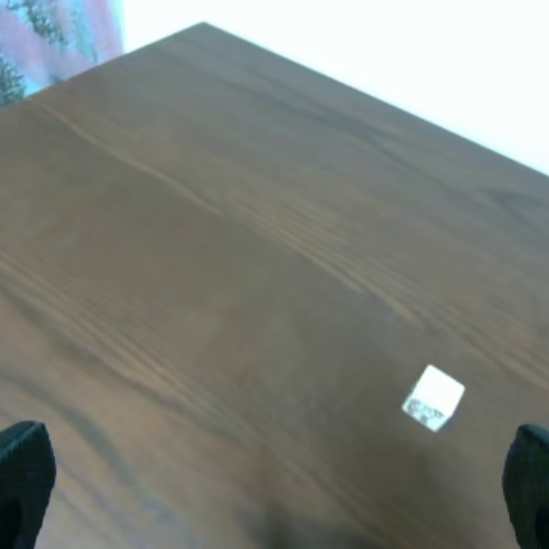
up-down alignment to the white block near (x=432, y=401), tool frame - 0.167 m down
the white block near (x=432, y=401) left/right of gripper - Right
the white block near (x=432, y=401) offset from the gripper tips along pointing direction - 0.210 m
